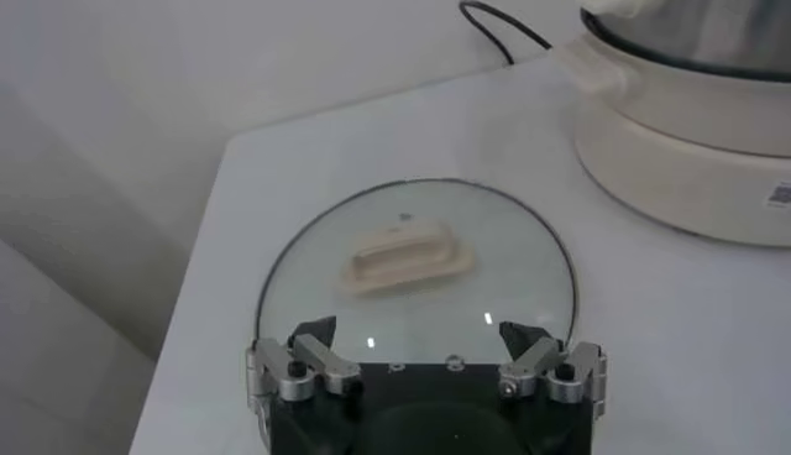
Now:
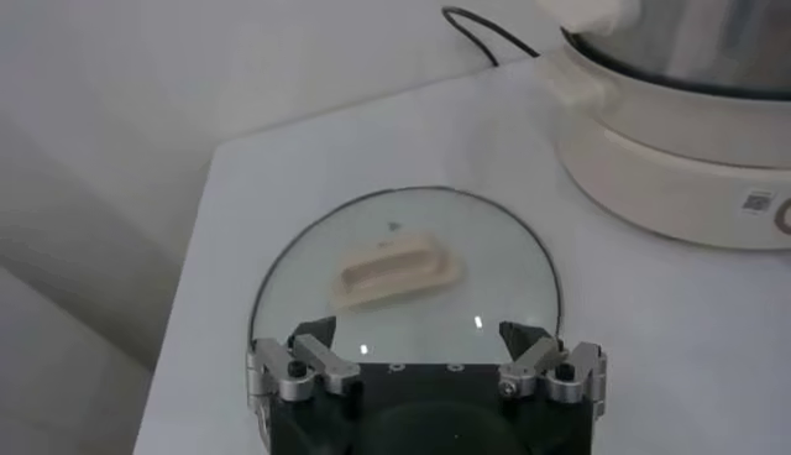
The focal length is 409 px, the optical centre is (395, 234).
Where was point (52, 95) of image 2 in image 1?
[68, 81]
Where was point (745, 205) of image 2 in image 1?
[772, 198]
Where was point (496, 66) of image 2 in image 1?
[511, 64]
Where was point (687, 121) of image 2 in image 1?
[713, 108]
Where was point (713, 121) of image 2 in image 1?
[741, 108]
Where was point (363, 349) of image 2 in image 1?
[370, 342]
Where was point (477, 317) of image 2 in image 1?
[487, 312]
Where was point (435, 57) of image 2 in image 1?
[450, 53]
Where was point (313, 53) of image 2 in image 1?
[327, 46]
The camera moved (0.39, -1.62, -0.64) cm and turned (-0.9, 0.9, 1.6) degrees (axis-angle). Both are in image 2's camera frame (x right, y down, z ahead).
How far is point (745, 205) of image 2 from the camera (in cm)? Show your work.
Same point in image 1: (772, 198)
Lens distortion: small
With the camera's turn undone = (772, 198) rotated by (0.9, -0.9, -1.6) degrees = (760, 182)
Disparity in y = 182 - 205 = -23 px
Pixels from centre = 182 - 234 = -52 px
Depth = (focal length · move down - pixels from centre · move ahead) / disparity = (409 · (-1.62) - (-52) · (-0.64)) / (-23) = (-662.58 - 33.28) / (-23) = -695.86 / (-23) = 30.3 cm
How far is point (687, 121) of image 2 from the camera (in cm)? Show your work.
Same point in image 1: (713, 108)
Lens distortion: small
With the camera's turn undone = (713, 108) rotated by (0.9, -0.9, -1.6) degrees = (701, 94)
Disparity in y = 94 - 121 = -27 px
Pixels from centre = 94 - 234 = -140 px
Depth = (focal length · move down - pixels from centre · move ahead) / disparity = (409 · (-1.62) - (-140) · (-0.64)) / (-27) = (-662.58 - 89.6) / (-27) = -752.18 / (-27) = 27.9 cm
